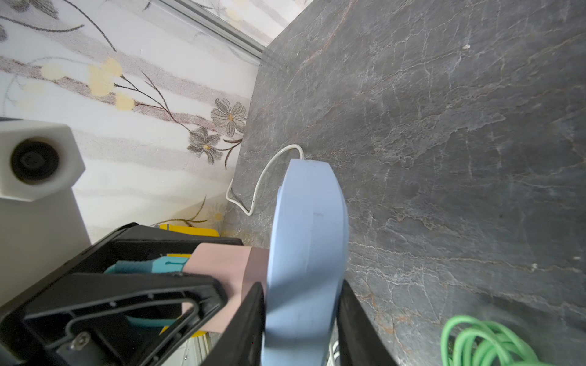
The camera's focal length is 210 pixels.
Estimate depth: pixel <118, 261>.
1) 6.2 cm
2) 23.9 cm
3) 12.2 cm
3) 12.2 cm

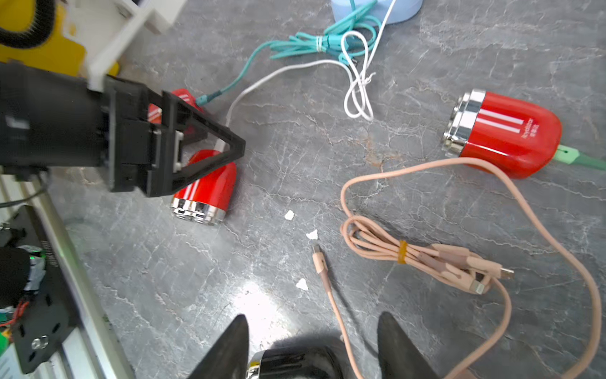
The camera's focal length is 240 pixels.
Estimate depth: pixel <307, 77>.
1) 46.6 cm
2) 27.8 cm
2) 27.8 cm

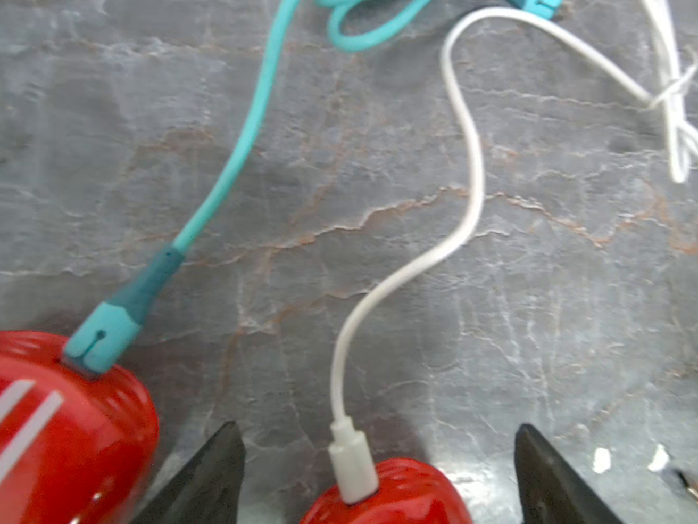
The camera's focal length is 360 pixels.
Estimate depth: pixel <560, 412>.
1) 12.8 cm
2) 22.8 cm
1) 12.8 cm

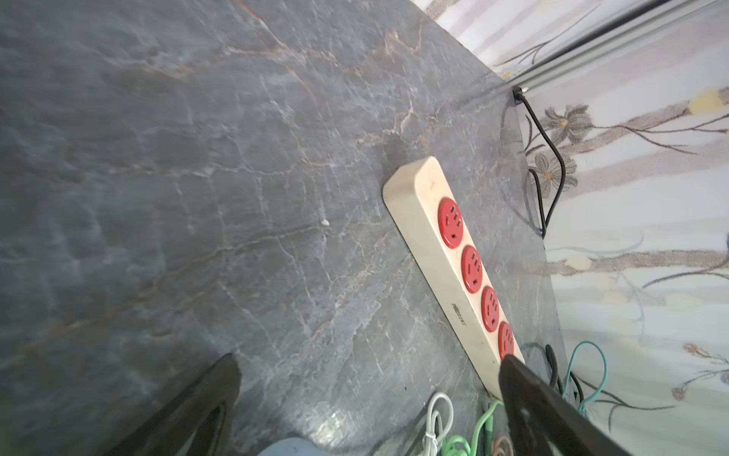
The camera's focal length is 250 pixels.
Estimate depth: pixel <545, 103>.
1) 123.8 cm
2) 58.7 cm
2) 58.7 cm

